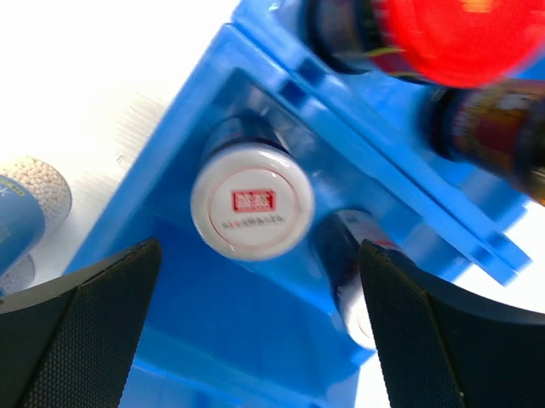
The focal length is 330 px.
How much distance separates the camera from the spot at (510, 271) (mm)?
187 mm.
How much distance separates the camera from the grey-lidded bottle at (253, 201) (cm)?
16.4 cm.
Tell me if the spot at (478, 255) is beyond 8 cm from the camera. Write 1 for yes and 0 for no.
1
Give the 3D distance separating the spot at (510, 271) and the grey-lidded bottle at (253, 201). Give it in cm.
15.2 cm.
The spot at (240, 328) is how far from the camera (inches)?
8.8 in.
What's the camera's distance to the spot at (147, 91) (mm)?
228 mm.
